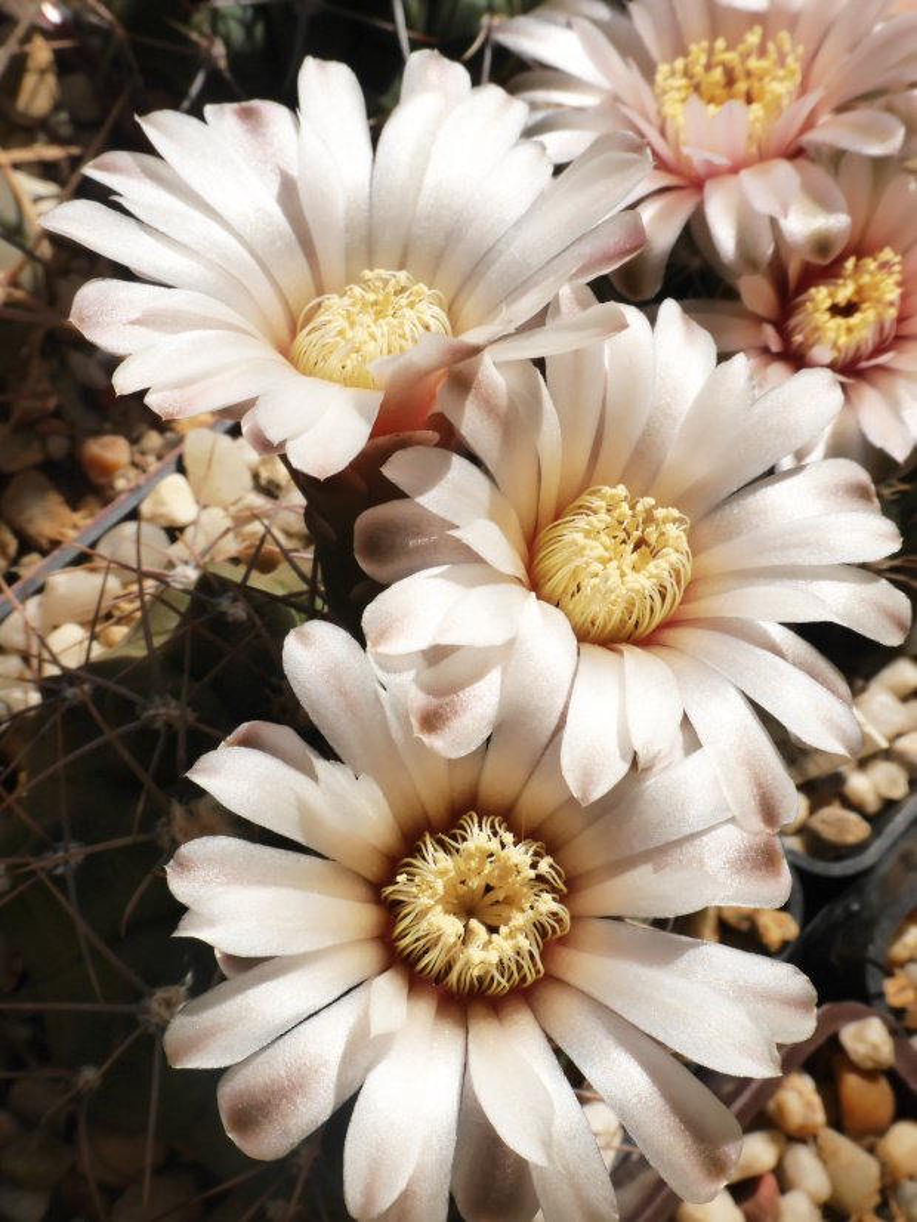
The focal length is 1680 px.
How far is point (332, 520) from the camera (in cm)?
14.7
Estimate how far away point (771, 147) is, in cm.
17.1
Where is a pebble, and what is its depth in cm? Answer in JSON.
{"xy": [863, 1098], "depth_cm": 20.0}
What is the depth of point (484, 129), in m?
0.147
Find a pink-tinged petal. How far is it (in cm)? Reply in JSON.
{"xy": [389, 1114], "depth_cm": 12.6}
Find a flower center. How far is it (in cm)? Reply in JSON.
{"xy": [476, 907], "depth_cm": 14.6}
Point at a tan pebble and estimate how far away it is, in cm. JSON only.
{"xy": [849, 1173], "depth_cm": 19.8}
